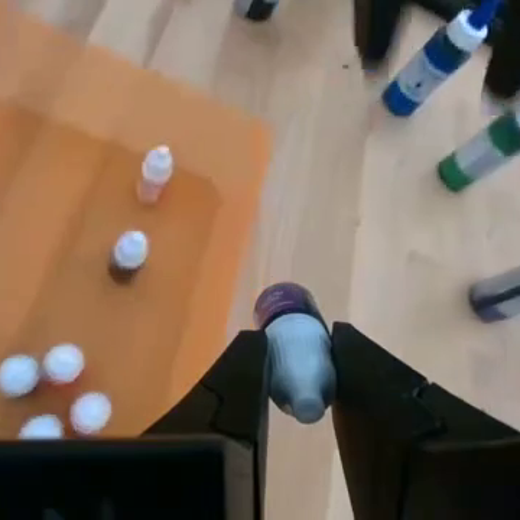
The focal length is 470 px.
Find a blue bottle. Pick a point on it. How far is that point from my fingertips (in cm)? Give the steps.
Where the fingertips would meet: pixel (298, 342), depth ≈ 10.9 cm
Blue bottle: pixel (422, 65), depth ≈ 37.8 cm
Forward = object depth - fingertip depth = 37.8 - 10.9 = 26.9 cm
Right of the fingertips ≈ 12.7 cm
Down from the fingertips ≈ -18.0 cm
Total distance = sqrt(forward^2 + right^2 + down^2) = sqrt(26.9^2 + 12.7^2 + (-18.0)^2) = 34.8 cm
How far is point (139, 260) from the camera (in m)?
0.263
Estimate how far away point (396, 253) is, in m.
0.364
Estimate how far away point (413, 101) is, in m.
0.404
